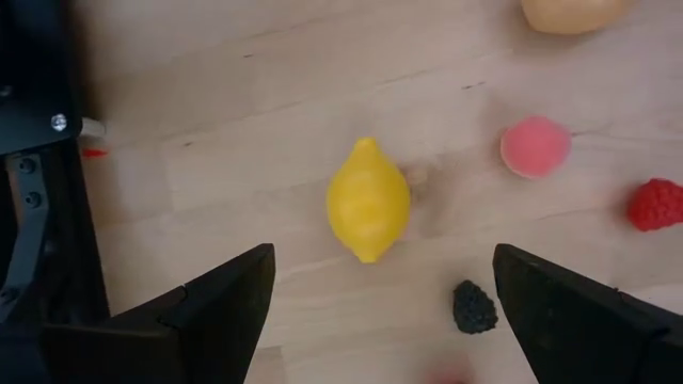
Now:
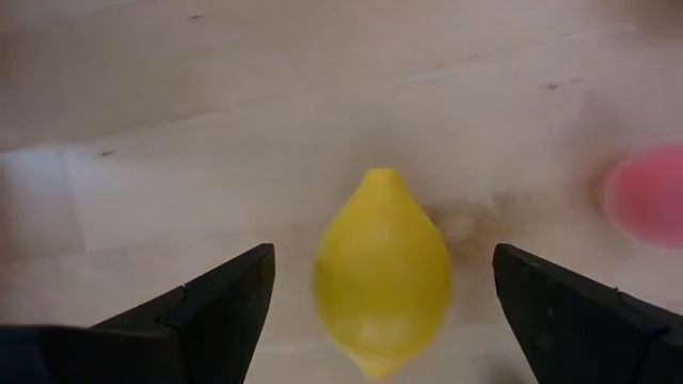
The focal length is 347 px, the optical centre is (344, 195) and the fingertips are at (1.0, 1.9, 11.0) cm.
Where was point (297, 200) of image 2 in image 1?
[314, 166]
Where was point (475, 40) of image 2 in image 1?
[422, 61]
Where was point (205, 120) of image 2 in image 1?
[255, 118]
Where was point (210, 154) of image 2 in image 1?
[259, 140]
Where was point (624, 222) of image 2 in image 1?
[515, 167]
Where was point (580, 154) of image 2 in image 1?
[486, 127]
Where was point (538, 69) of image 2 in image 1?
[459, 78]
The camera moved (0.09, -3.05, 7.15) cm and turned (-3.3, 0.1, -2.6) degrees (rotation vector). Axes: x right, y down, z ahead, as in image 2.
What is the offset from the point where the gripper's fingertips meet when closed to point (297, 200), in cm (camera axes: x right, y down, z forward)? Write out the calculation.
In image 1: (314, 166)
Lens distortion: small
Without the rotation = (314, 166) rotated by (3.3, -0.1, 2.6) degrees = (315, 144)
Shift in y = 144 - 200 = -56 px
Pixels from centre = 144 - 195 = -51 px
Depth = (focal length · move down - pixels from centre · move ahead) / shift = (347 · (-3.05) - (-51) · 7.15) / (-56) = (-1058.35 - (-364.65)) / (-56) = -693.7 / (-56) = 12.4 cm
Right of the camera = (x - centre x) · depth / focal length = (297 - 344) · 12.4 / 347 = -1.7 cm
Down from the camera = (y - centre y) · depth / focal length = (200 - 195) · 12.4 / 347 = 0.2 cm
Offset = (right, down, depth) - fingertips = (-1.7, 0.2, 12.4) - (1.0, 1.9, 11.0) = (-2.7, -1.7, 1.4) cm
Between the fingers? no
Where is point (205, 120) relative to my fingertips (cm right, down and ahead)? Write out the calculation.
In image 1: (255, 118)
Lens distortion: small
Without the rotation = (255, 118) rotated by (3.3, -0.1, 2.6) degrees = (257, 93)
Shift in x = 257 - 205 = 52 px
Pixels from centre = 257 - 344 = -87 px
Depth = (focal length · move right - pixels from centre · move ahead) / shift = (347 · 0.09 - (-87) · 7.15) / 52 = (31.23 - (-622.05)) / 52 = 653.28 / 52 = 12.6 cm
Right of the camera = (x - centre x) · depth / focal length = (205 - 344) · 12.6 / 347 = -5.0 cm
Down from the camera = (y - centre y) · depth / focal length = (120 - 195) · 12.6 / 347 = -2.7 cm
Offset = (right, down, depth) - fingertips = (-5.0, -2.7, 12.6) - (1.0, 1.9, 11.0) = (-6.0, -4.6, 1.6) cm
Between the fingers? no
